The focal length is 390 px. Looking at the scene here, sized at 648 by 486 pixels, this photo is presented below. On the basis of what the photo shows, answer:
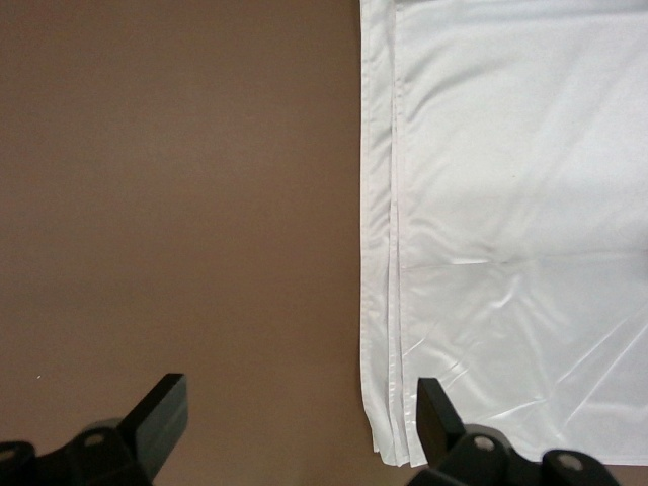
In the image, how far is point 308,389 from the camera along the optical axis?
61.7cm

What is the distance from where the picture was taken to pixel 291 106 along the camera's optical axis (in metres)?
0.53

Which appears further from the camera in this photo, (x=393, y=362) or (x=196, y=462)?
(x=196, y=462)

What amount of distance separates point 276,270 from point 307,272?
1.77 inches

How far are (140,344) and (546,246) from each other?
627 mm

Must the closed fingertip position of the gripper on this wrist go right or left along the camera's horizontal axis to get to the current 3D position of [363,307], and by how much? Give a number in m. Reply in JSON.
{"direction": "right", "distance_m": 0.065}

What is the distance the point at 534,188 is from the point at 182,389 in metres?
0.54

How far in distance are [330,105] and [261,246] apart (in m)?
0.22

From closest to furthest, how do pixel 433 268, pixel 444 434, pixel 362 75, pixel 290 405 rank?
pixel 444 434 → pixel 362 75 → pixel 433 268 → pixel 290 405

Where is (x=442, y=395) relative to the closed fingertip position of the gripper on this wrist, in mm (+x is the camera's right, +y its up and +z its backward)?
(49, 13, 34)

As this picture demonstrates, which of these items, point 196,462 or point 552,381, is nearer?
point 552,381

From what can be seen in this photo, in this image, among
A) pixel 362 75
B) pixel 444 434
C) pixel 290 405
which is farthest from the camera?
pixel 290 405

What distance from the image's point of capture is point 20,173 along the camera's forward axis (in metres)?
0.56

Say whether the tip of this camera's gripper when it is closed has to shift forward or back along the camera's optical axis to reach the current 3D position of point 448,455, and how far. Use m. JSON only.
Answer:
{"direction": "back", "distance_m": 0.062}

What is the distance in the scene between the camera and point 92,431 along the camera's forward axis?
0.354ft

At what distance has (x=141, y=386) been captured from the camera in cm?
62.5

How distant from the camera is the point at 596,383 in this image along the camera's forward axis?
1.973 ft

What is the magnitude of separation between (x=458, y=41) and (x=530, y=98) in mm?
123

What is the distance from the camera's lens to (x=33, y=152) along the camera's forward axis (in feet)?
1.81

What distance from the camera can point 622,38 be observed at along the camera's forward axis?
0.50 meters

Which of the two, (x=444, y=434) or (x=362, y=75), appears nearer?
(x=444, y=434)

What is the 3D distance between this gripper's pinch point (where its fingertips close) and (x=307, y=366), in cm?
46.2

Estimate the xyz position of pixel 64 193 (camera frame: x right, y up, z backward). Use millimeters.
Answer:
(-381, 77, -564)

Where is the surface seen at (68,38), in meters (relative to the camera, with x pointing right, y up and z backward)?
(-0.347, 0.279, -0.521)

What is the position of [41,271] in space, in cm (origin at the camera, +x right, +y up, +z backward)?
(-43.4, -3.7, -59.0)

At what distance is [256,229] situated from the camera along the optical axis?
0.57 m

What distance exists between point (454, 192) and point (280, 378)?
15.05 inches
